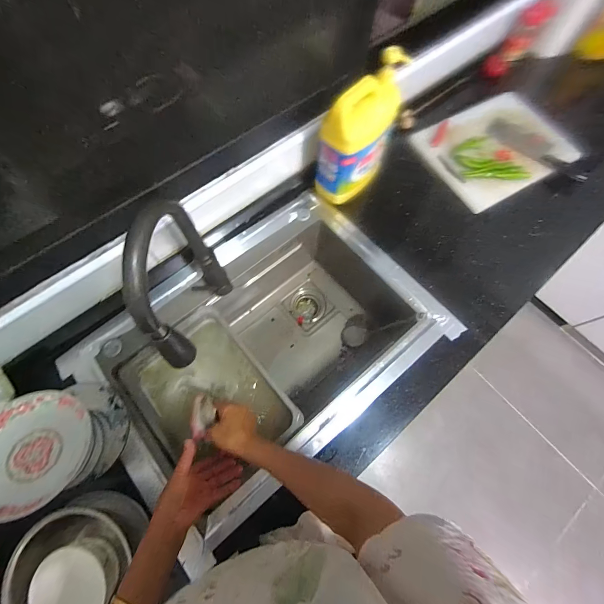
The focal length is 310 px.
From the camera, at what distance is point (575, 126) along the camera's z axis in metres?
1.273

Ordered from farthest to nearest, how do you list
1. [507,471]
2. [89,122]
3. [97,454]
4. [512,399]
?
[512,399]
[507,471]
[89,122]
[97,454]

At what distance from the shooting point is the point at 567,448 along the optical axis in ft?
5.125

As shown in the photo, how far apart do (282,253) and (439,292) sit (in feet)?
1.316

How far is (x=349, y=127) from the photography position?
1.996 feet

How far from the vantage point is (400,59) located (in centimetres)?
58.6

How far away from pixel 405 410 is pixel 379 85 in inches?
25.97

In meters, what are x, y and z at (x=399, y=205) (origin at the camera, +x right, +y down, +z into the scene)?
(0.258, -0.255, 0.823)

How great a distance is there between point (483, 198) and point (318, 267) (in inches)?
19.50

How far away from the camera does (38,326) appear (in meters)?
0.602

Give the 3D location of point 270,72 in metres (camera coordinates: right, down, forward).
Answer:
(-0.083, -0.599, 0.812)

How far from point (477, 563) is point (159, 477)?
1.865 ft

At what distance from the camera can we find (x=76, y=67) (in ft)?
1.856

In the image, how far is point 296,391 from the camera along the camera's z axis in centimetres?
85.8

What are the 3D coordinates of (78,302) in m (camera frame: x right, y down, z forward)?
(-0.454, 0.001, 0.631)

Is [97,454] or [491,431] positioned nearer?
[97,454]

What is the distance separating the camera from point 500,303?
73.7cm

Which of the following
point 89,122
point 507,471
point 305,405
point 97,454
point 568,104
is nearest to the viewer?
point 97,454

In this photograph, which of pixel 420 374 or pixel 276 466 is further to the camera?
pixel 420 374

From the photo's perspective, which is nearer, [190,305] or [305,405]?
[190,305]

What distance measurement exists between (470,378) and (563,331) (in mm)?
593

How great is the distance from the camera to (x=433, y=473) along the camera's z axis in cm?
140.1

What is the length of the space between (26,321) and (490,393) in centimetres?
170.1
